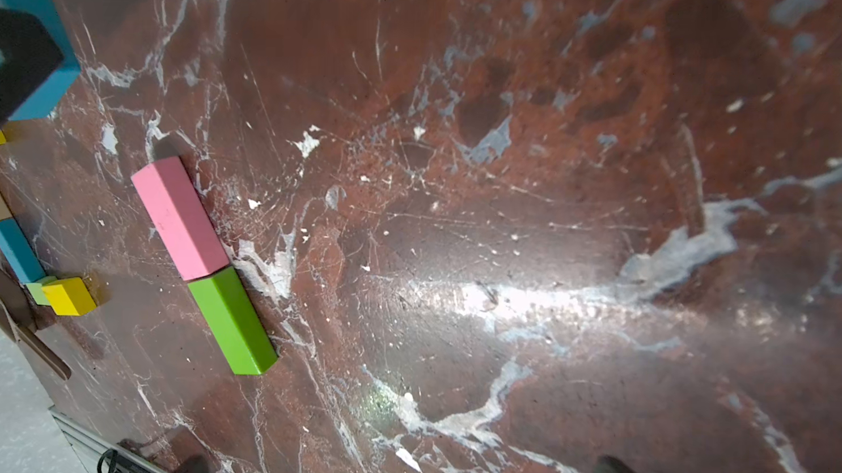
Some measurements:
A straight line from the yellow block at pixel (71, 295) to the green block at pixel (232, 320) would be 23.4cm long.
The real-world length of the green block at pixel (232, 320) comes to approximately 6.0cm.
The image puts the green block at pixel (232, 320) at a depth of 21.4cm.
